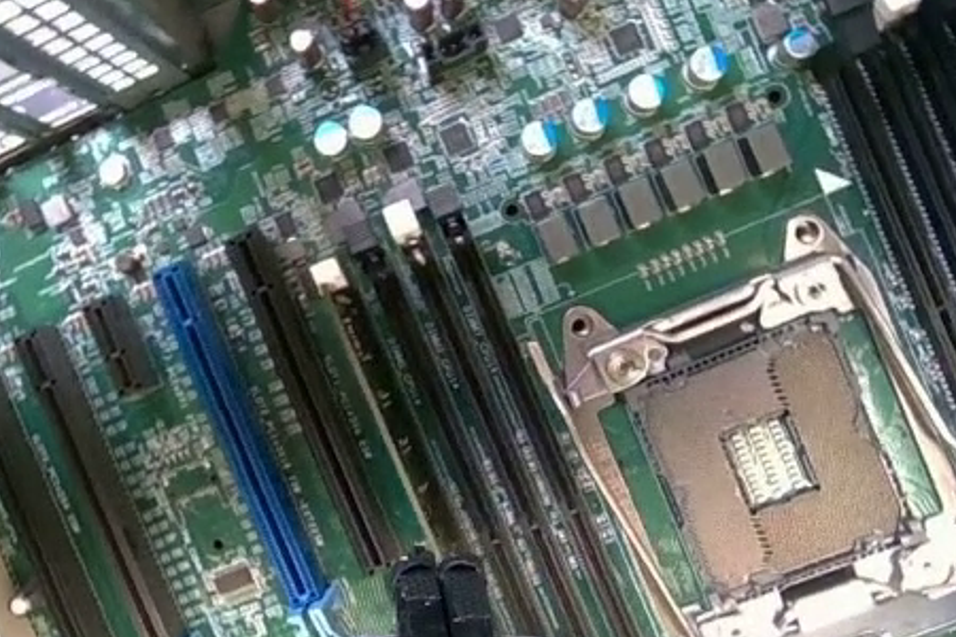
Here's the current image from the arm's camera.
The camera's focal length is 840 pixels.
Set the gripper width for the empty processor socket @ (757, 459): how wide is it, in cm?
4.8
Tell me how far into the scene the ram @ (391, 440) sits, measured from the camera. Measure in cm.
20.2
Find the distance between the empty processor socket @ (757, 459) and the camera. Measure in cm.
19.9
